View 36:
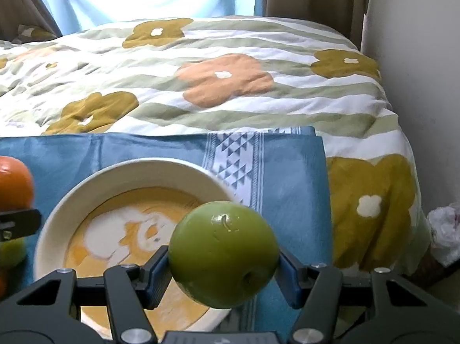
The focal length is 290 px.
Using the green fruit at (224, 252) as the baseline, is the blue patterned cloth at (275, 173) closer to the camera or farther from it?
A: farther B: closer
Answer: A: farther
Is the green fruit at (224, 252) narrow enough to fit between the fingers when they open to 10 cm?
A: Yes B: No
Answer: A: Yes
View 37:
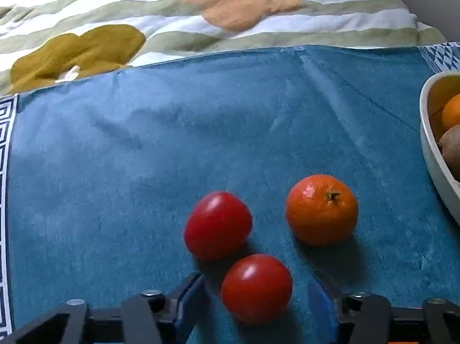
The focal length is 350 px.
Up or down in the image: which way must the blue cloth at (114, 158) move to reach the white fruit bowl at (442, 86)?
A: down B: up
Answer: B: up
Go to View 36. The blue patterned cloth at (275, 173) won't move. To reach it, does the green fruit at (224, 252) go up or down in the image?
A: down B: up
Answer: B: up
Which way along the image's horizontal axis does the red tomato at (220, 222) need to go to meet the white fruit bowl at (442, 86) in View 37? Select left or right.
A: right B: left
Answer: A: right
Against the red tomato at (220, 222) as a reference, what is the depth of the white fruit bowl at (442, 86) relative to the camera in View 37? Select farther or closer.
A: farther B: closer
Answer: A: farther
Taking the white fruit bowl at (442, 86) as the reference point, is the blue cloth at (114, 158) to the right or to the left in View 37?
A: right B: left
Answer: B: left
